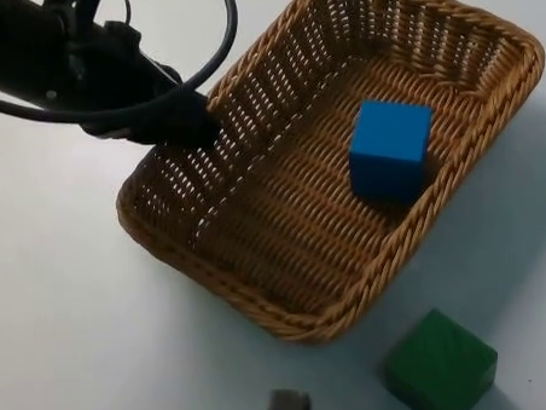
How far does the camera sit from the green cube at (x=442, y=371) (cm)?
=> About 43.2 centimeters.
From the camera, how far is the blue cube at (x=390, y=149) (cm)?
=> About 51.1 centimeters.
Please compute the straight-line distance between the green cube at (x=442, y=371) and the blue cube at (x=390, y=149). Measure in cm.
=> About 16.0 centimeters.
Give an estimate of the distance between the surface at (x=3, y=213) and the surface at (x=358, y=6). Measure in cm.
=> About 34.2 centimeters.
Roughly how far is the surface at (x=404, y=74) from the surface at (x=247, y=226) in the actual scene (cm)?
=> About 19.1 centimeters.
